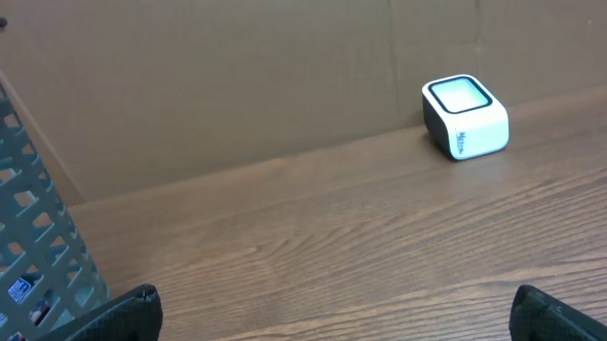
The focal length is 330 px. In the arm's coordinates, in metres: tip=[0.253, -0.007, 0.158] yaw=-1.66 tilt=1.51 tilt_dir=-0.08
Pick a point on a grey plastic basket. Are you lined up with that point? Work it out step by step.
Grey plastic basket: pixel (51, 278)
Where the gripper would land, going straight down: below the image
Gap right in the image ≈ -0.221 m
Gap up in the image ≈ 0.111 m
Image right, in the arm's axes = (cos(yaw), sin(yaw)) = (cos(-1.66), sin(-1.66)) = (-0.089, -0.996)
Image up, in the arm's axes = (-sin(yaw), cos(yaw)) = (0.996, -0.089)
Move = gap right × image right + gap up × image up = -0.221 × (-0.089, -0.996) + 0.111 × (0.996, -0.089) = (0.130, 0.210) m
Target = tip + move = (0.253, -0.007) + (0.130, 0.210) = (0.383, 0.203) m
Distance to move = √(0.130² + 0.210²) = 0.247 m
Lined up (within 0.02 m)? 0.247 ≥ 0.02, so no
